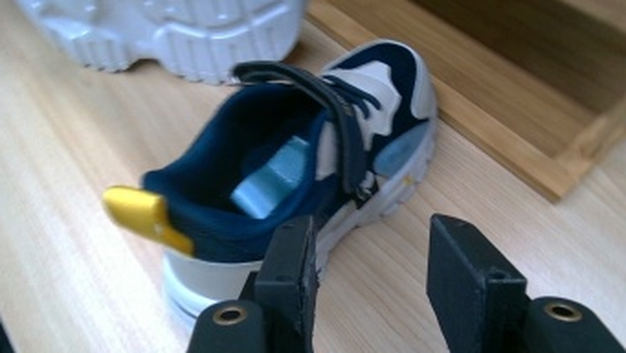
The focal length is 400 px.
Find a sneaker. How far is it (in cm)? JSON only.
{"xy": [202, 34], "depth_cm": 28.8}
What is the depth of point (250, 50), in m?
0.30
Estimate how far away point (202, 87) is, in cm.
32.1
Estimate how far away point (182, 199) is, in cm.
15.3
